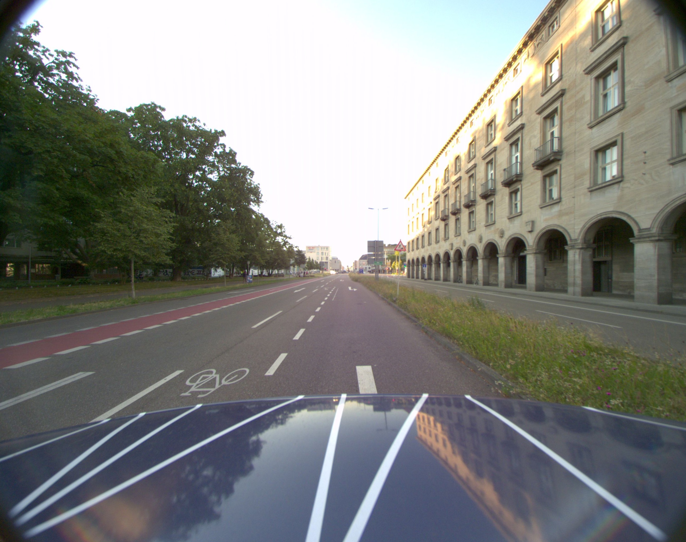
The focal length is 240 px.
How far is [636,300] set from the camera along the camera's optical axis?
12.2m

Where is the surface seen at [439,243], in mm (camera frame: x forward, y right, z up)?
(38366, 15140, 4874)

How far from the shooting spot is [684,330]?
7.48 metres

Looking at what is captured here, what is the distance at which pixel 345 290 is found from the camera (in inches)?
800

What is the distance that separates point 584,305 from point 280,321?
1595 centimetres

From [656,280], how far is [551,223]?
23.0ft

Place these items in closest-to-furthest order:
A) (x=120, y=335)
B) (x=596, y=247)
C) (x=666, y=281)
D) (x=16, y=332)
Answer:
1. (x=120, y=335)
2. (x=16, y=332)
3. (x=666, y=281)
4. (x=596, y=247)

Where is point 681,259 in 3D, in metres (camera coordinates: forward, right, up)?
(13.06, 18.26, 0.75)

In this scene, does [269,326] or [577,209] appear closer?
[269,326]

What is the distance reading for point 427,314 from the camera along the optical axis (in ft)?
21.1

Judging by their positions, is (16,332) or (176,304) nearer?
(16,332)

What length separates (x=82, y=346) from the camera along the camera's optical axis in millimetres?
5847

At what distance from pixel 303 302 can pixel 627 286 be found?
67.9 ft

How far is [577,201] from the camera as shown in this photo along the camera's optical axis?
50.1 ft

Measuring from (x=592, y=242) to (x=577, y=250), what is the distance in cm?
439

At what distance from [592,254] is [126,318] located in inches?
985

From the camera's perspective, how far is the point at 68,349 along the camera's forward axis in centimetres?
561

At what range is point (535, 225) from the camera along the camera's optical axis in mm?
18722

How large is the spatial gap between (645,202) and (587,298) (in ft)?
19.5

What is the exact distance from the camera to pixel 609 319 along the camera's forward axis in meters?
9.10

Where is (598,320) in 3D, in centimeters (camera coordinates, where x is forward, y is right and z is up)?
(873, 919, -170)

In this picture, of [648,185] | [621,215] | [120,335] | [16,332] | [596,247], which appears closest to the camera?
[120,335]
